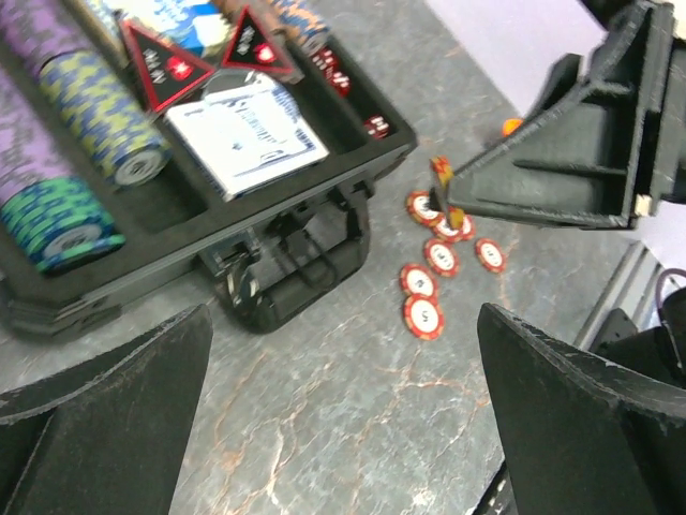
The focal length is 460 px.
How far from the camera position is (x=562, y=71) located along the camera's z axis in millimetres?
253

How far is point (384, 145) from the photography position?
381 mm

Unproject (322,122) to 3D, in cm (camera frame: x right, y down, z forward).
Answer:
(-1.7, -11.2, 38.7)

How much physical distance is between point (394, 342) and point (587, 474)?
0.276 metres

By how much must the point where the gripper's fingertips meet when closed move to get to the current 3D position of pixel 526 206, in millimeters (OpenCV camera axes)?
(88, -43, 71)

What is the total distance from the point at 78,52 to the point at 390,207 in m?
0.268

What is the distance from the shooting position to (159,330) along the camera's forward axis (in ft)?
0.382

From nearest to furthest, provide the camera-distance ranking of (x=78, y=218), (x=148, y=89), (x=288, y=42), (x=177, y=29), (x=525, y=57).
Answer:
(x=78, y=218) < (x=148, y=89) < (x=177, y=29) < (x=288, y=42) < (x=525, y=57)

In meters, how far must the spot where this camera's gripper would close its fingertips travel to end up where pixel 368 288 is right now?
0.220

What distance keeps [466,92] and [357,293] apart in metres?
0.407

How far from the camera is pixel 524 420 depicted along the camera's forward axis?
109 mm

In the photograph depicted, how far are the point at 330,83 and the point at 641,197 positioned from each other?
0.272 meters

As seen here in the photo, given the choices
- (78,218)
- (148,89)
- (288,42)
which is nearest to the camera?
(78,218)

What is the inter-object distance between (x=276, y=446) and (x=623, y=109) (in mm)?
255

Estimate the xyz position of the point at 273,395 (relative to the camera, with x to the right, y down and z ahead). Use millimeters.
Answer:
(-43, 85, 287)

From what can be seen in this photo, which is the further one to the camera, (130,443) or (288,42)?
(288,42)

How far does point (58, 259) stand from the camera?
20.5 centimetres

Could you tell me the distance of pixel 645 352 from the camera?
423 millimetres

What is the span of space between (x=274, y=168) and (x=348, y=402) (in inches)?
6.37

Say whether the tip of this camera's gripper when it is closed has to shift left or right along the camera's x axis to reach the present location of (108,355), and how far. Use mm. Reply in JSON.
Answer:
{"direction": "left", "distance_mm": 51}

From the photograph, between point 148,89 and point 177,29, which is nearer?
point 148,89

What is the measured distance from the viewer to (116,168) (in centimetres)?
24.5

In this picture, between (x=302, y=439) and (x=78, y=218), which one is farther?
(x=302, y=439)

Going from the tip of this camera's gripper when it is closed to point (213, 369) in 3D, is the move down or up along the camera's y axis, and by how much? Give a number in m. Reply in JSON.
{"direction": "down", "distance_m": 0.048}

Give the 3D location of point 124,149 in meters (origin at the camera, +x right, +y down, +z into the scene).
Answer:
(-0.112, -0.055, 0.239)

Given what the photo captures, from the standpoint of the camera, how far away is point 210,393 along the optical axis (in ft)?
0.883

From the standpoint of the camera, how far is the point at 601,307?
534mm
